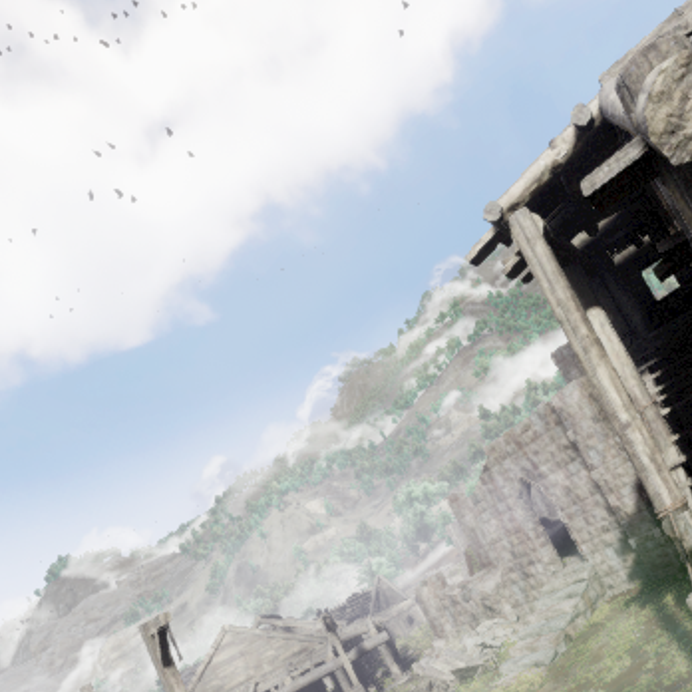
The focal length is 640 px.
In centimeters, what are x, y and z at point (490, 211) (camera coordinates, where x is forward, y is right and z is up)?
(1006, 232, 208)

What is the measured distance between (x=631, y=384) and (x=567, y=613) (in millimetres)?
13518

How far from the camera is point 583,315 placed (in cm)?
927

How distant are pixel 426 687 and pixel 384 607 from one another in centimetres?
3642

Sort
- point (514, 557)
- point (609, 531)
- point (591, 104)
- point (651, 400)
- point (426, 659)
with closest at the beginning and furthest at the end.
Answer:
point (591, 104), point (651, 400), point (609, 531), point (514, 557), point (426, 659)

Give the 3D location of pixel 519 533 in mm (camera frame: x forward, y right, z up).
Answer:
(24908, 7239, -7811)

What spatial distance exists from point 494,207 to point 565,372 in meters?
38.0

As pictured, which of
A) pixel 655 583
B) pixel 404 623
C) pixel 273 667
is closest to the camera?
pixel 655 583

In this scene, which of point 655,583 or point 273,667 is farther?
point 273,667

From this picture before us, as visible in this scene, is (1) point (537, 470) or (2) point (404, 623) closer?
(1) point (537, 470)

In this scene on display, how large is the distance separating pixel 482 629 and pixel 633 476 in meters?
11.1

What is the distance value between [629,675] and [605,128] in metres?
13.9

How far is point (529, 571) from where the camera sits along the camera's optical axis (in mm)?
24787

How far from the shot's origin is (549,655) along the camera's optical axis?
19.2 meters

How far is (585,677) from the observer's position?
55.8 ft

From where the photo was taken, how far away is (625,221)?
1308 cm

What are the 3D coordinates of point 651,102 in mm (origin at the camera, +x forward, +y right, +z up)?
(3490, 1718, 1356)

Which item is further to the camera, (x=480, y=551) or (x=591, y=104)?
(x=480, y=551)

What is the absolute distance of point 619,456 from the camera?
66.2 feet

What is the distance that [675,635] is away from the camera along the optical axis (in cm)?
1522

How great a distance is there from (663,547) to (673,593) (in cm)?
163

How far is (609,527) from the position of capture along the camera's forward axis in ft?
69.6

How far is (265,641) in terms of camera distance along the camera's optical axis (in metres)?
33.0
